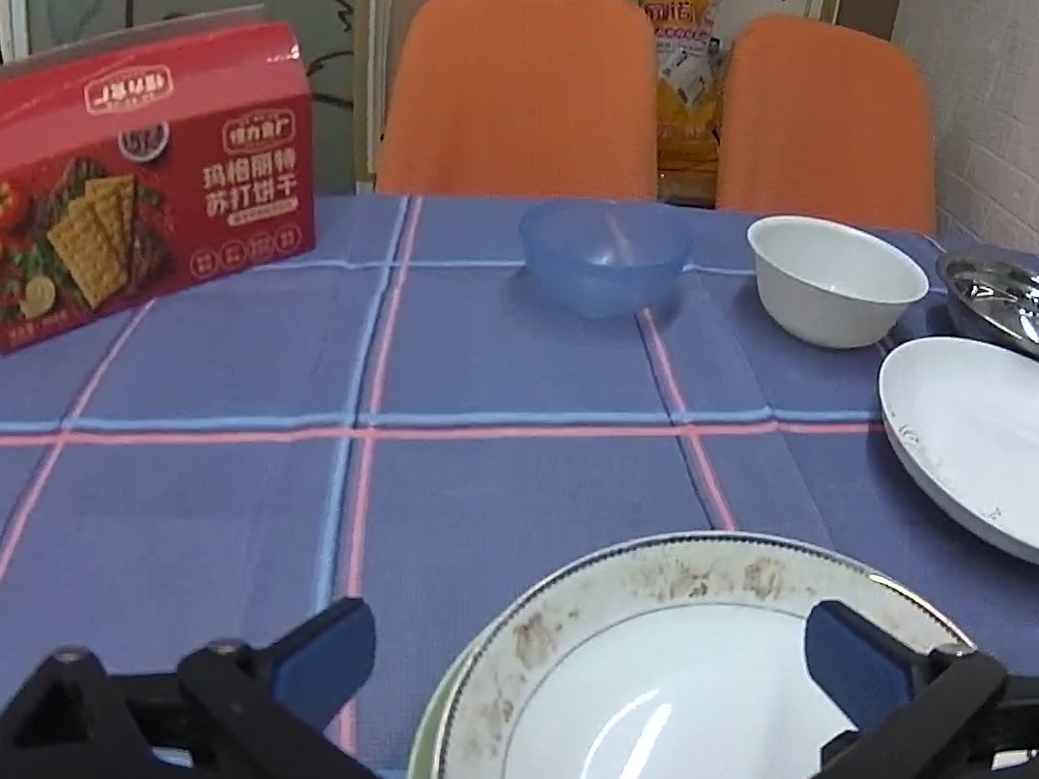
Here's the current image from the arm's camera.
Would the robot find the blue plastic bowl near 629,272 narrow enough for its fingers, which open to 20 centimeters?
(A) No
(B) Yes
(B) Yes
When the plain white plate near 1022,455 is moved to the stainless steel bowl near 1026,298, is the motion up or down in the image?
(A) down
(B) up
(B) up
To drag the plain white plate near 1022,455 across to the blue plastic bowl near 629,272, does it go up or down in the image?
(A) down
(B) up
(B) up
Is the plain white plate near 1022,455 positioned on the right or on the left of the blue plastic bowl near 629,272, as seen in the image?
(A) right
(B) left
(A) right
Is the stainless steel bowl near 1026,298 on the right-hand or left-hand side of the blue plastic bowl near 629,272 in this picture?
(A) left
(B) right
(B) right
